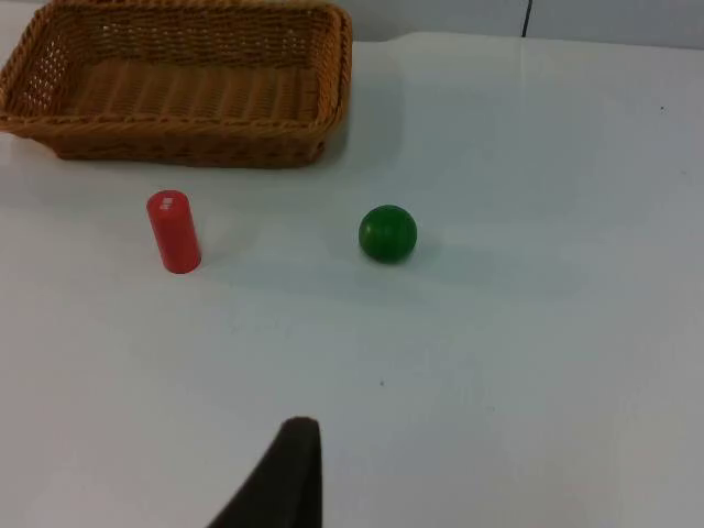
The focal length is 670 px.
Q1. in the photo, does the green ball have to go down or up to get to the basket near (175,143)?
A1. Up

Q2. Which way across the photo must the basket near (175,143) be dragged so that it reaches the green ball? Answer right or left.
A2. Right

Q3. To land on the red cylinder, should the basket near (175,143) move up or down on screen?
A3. Down

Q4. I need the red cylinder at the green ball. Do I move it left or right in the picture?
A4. Right

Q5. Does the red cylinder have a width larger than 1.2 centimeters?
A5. Yes

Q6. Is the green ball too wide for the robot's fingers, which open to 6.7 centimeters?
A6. No

